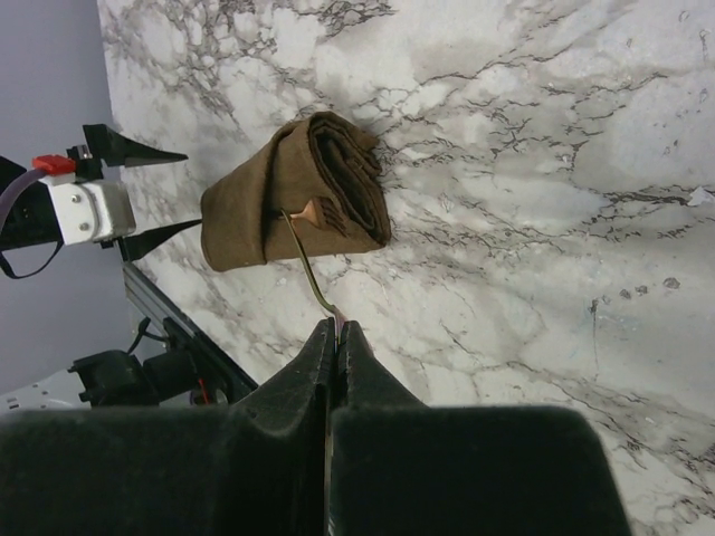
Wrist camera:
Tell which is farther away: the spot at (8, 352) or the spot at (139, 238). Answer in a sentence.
Seen from the camera, of the spot at (8, 352) and the spot at (139, 238) the further one is the spot at (8, 352).

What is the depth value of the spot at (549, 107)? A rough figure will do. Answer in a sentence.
The camera sees the spot at (549, 107) at a depth of 207 mm.

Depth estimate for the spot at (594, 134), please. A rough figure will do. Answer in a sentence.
The spot at (594, 134) sits 196 mm from the camera.

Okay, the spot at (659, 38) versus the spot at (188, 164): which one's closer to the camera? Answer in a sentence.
Checking the spot at (659, 38) against the spot at (188, 164), the one with less depth is the spot at (659, 38).

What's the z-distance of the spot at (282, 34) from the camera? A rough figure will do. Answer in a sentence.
The camera sees the spot at (282, 34) at a depth of 333 mm.

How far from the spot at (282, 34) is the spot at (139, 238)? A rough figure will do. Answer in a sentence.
Measured in 3D, the distance from the spot at (139, 238) to the spot at (282, 34) is 209 mm.

